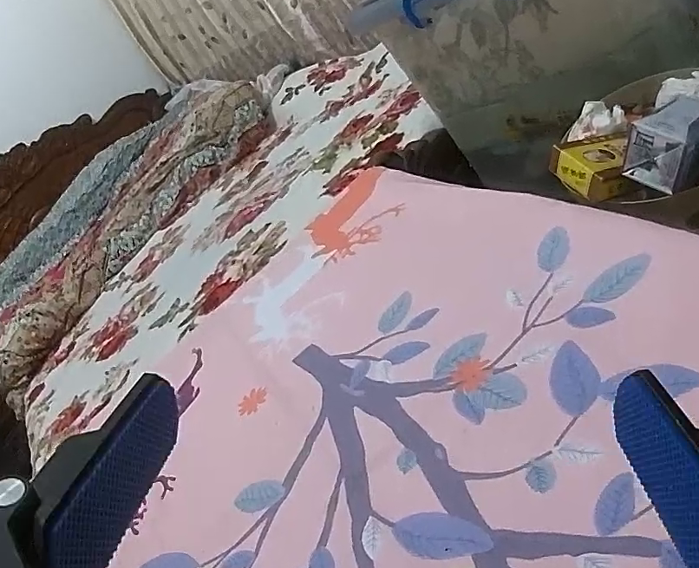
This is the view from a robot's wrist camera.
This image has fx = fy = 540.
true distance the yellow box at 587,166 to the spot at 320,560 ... 0.34 m
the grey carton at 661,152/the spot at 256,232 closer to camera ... The grey carton at 661,152
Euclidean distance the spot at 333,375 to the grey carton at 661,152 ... 0.30 m
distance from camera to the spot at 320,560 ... 0.28 m
